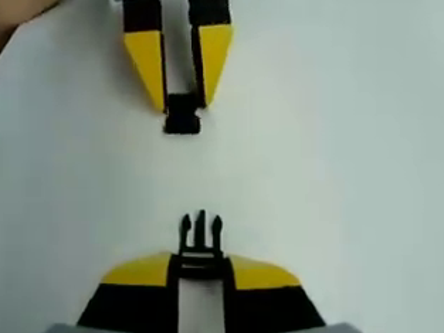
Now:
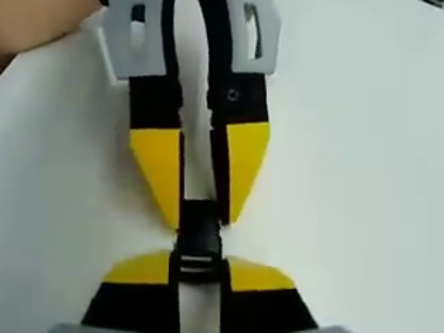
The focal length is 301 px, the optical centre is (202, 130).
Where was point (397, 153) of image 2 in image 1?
[370, 74]
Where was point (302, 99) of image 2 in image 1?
[281, 35]
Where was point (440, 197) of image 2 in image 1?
[413, 109]
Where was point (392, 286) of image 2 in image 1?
[376, 178]
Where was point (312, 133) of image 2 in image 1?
[292, 60]
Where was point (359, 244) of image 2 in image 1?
[341, 143]
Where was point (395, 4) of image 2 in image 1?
out of view
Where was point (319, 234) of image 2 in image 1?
[305, 135]
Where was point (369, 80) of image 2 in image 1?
[341, 17]
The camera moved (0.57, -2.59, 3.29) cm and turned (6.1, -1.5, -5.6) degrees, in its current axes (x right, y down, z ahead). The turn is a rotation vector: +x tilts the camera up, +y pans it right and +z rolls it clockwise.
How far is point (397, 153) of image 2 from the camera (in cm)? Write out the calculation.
Match in image 1: (370, 74)
Lens distortion: too large to triangulate
Estimated depth ≈ 18.2 cm
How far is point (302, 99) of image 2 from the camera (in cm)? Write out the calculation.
Match in image 1: (281, 35)
Lens distortion: too large to triangulate
Estimated depth ≈ 21.6 cm
